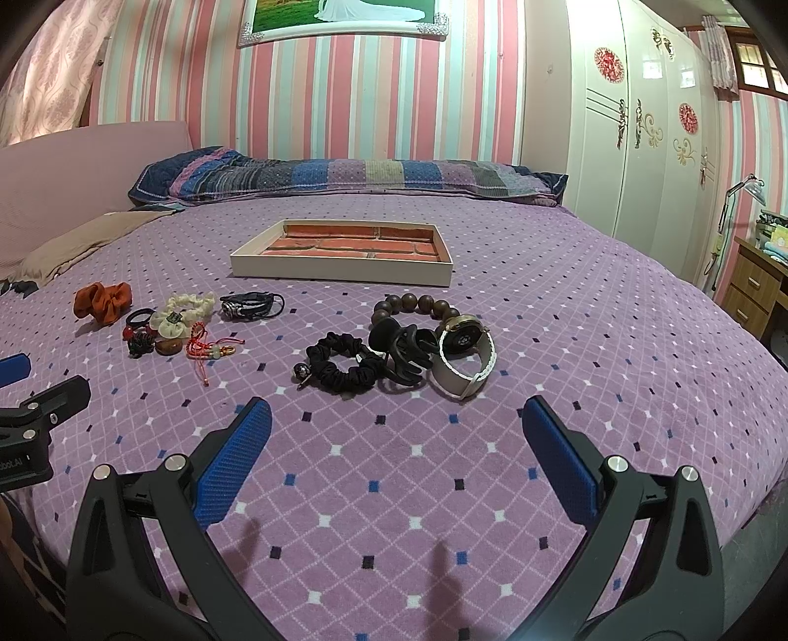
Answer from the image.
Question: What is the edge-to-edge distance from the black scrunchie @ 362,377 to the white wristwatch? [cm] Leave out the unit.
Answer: 4

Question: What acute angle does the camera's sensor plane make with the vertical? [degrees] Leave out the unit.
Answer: 37

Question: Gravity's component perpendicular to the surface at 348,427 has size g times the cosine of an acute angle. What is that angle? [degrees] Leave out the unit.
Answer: 0

